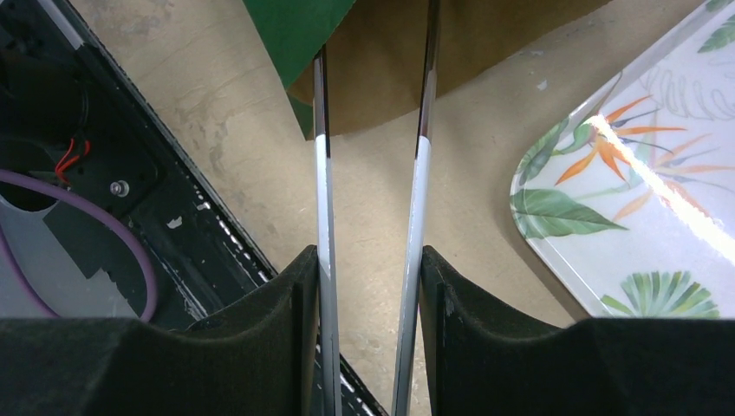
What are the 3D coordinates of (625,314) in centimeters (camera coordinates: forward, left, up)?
(24.2, -16.4, -6.6)

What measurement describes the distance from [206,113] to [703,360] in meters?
0.318

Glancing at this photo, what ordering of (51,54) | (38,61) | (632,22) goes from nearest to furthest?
(632,22) → (38,61) → (51,54)

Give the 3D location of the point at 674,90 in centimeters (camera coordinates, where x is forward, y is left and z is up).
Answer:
(22.8, -18.6, 7.6)

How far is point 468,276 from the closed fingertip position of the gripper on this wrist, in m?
0.136

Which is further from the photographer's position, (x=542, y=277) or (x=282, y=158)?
(x=282, y=158)

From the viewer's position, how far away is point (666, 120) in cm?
23.0

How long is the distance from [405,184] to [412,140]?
3.1 centimetres

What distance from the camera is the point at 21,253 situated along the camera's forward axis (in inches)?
12.82

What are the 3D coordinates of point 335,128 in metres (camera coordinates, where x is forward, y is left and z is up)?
(0.271, 0.028, 0.061)

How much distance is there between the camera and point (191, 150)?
0.970ft

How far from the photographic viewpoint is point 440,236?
0.871ft

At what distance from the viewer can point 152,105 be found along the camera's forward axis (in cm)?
30.0

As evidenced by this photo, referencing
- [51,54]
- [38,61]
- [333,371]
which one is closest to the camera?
[333,371]

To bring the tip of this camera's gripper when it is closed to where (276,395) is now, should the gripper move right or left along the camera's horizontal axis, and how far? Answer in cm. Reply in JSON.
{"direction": "left", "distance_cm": 1.7}

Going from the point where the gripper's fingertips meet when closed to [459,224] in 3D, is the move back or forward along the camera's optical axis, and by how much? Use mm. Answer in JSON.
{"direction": "forward", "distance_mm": 113}

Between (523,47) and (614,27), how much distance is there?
5.6 cm

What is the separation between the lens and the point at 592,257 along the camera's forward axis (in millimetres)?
244

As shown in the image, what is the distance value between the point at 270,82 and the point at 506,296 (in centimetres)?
23.1

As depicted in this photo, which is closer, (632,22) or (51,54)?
(632,22)

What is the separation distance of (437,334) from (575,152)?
0.202 metres

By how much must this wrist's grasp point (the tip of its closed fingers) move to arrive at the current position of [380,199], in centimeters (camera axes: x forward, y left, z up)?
(12.2, -0.6, 2.5)

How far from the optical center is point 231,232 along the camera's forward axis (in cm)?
29.2

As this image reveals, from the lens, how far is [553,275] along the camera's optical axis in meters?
0.253

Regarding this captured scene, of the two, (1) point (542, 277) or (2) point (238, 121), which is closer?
(1) point (542, 277)

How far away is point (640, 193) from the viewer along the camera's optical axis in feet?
0.773

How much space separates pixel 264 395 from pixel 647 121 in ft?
0.882
